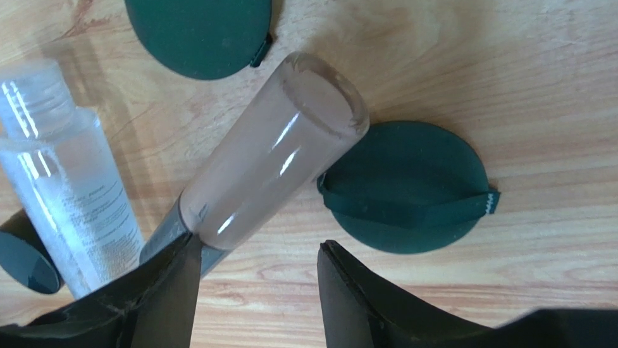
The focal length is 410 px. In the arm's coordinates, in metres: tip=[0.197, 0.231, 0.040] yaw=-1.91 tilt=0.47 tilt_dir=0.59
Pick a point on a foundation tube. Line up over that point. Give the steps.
Foundation tube: at (269, 161)
Going straight down, the gripper lands at: (281, 209)
Error right in the picture: about 0.007 m (measured parallel to the ground, though from here the point appears left of the landing spot)
Error up in the picture: about 0.041 m
Picture right, in the arm's axes = (cos(yaw), sin(yaw)) = (cos(-1.91), sin(-1.91)) = (-0.333, -0.943)
Picture up, in the arm's axes = (-sin(yaw), cos(yaw)) = (0.943, -0.333)
Move = error right * picture right + error up * picture up = 0.007 * (-0.333, -0.943) + 0.041 * (0.943, -0.333) = (0.036, -0.020) m
Goal = tip + move = (0.197, 0.231) + (0.036, -0.020) = (0.233, 0.211) m
Distance to move = sqrt(0.036^2 + (-0.020)^2) = 0.041 m
Already lined up (within 0.02 m)? 0.041 >= 0.02, so no
